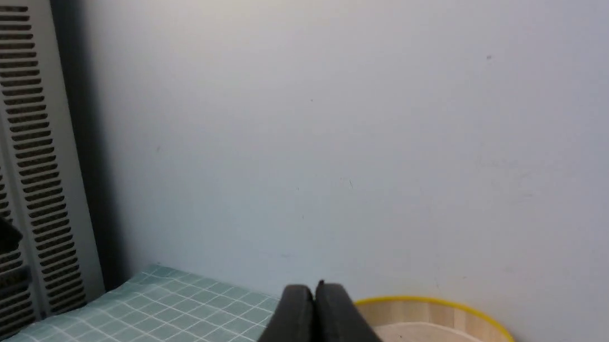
Question: Depth of the basket located at x=430, y=316 from the viewer? Tell me briefly.
Answer: 72 centimetres, roughly.

Question: Depth of the surface at x=257, y=254 from the viewer? Tell me briefly.
Answer: 93 centimetres, roughly.

Question: Depth of the louvred panel located at x=12, y=148 from the viewer? Tell me briefly.
Answer: 100 centimetres, roughly.

Question: Depth of the surface at x=131, y=9 from the viewer? Tell me briefly.
Answer: 100 centimetres, roughly.

